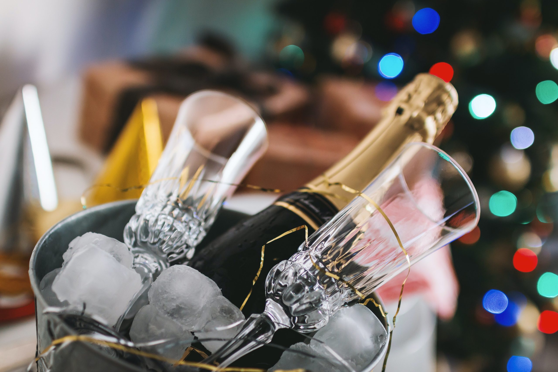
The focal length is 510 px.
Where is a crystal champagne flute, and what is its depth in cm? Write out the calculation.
Pixel: (364, 245)
Edge pixels: (205, 361), (462, 169)
Size in pixels = √((462 - 205)² + (361 - 169)²) = 321 px
True size ≈ 17.1 cm
Depth = focal length × true size / size in pixels = 510 × 17.1 / 321 = 27.2 cm
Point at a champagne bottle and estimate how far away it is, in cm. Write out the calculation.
Pixel: (321, 205)
Edge pixels: (216, 283), (451, 85)
Size in pixels = √((451 - 216)² + (283 - 85)²) = 307 px
True size ≈ 22.9 cm
Depth = focal length × true size / size in pixels = 510 × 22.9 / 307 = 38.0 cm
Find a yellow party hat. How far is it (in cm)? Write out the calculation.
Pixel: (130, 157)
Edge pixels: (107, 202), (156, 104)
Size in pixels = √((156 - 107)² + (202 - 104)²) = 110 px
True size ≈ 9.8 cm
Depth = focal length × true size / size in pixels = 510 × 9.8 / 110 = 45.4 cm
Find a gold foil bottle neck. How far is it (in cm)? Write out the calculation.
Pixel: (393, 134)
Edge pixels: (326, 192), (449, 84)
Size in pixels = √((449 - 326)² + (192 - 84)²) = 164 px
True size ≈ 12.5 cm
Depth = focal length × true size / size in pixels = 510 × 12.5 / 164 = 38.9 cm
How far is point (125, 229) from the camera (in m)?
0.297
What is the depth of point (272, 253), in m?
0.365
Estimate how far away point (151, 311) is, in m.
0.254
